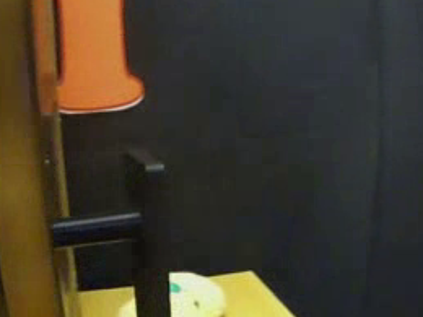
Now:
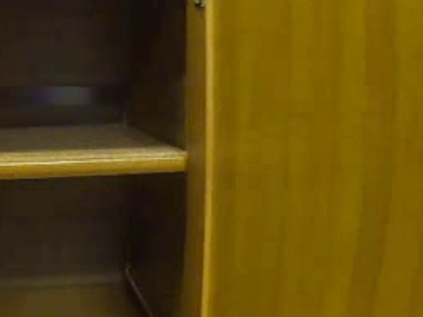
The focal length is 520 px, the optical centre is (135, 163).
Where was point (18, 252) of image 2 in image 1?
out of view
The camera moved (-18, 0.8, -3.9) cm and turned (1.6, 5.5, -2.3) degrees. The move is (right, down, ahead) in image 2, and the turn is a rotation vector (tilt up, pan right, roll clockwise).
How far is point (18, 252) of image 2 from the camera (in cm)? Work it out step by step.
Same point in image 1: out of view, so can't triangulate
Estimated depth ≈ 82.8 cm
